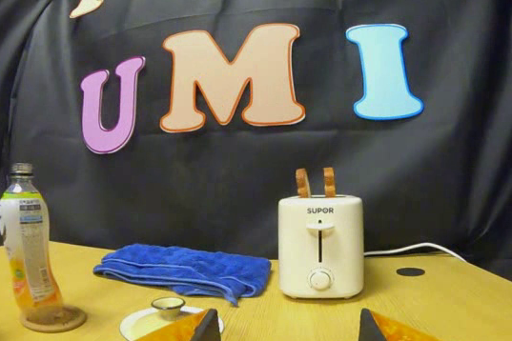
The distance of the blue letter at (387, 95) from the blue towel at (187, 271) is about 0.633 m.
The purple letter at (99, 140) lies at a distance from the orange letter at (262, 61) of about 0.570 m.
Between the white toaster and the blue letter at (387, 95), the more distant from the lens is the blue letter.
